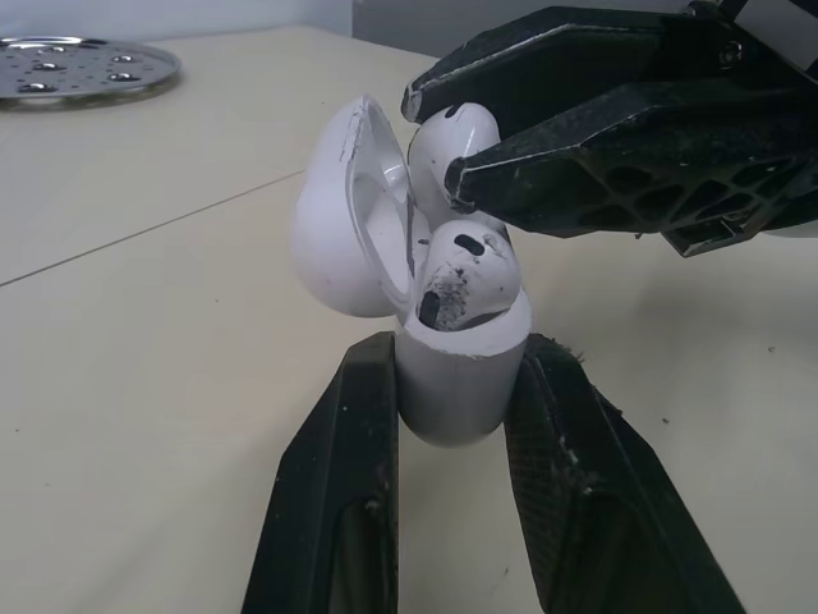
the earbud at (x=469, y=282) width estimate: 1.4 centimetres
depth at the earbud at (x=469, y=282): 7.0 centimetres
